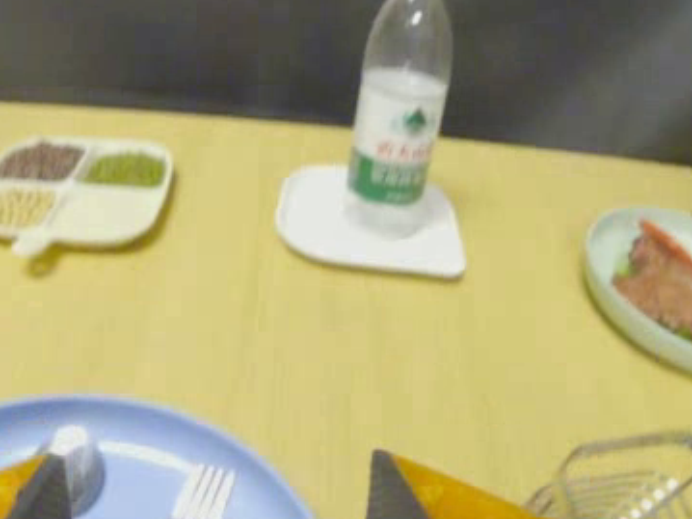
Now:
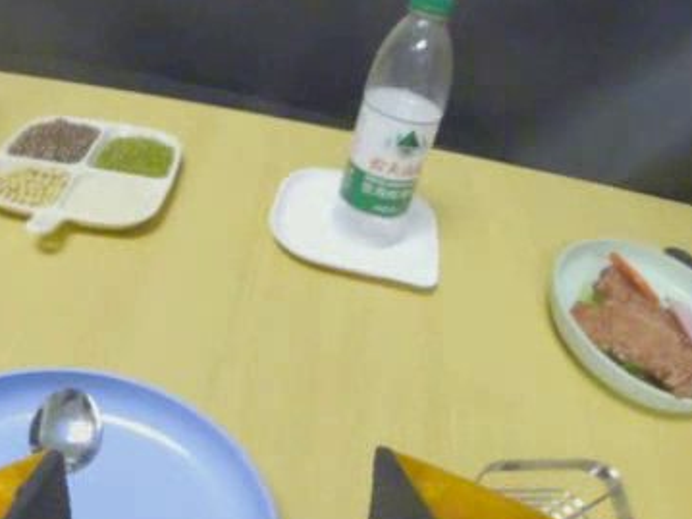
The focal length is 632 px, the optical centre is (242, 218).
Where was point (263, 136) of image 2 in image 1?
[258, 140]
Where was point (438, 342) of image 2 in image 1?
[475, 332]
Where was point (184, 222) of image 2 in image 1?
[182, 234]
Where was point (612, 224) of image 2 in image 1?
[633, 194]
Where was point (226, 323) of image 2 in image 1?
[241, 331]
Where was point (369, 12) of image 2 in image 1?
[353, 5]
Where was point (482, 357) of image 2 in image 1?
[525, 344]
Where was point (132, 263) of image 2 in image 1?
[129, 280]
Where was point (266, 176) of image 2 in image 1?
[266, 179]
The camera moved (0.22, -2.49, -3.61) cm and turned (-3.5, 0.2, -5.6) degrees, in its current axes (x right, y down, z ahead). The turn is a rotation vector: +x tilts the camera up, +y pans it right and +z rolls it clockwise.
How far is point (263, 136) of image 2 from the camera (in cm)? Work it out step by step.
In image 1: (258, 140)
Lens distortion: too large to triangulate
Depth by eye ≈ 62.8 cm
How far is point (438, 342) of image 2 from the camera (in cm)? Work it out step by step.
In image 1: (475, 332)
Lens distortion: too large to triangulate
Depth by eye ≈ 41.3 cm
